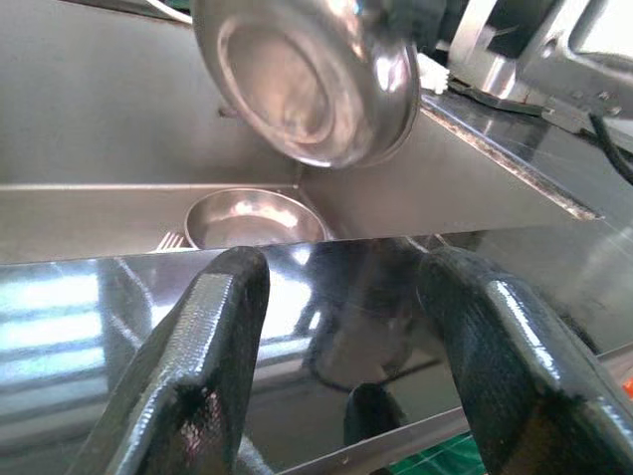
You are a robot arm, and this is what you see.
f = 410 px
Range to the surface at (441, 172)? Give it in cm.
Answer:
39.2 cm
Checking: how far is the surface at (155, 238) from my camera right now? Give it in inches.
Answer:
18.8 in
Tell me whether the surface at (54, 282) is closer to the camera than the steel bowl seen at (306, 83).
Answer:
Yes
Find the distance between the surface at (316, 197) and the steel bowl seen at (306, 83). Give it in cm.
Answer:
38.7 cm
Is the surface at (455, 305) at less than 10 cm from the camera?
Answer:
Yes
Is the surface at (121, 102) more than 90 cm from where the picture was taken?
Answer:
No
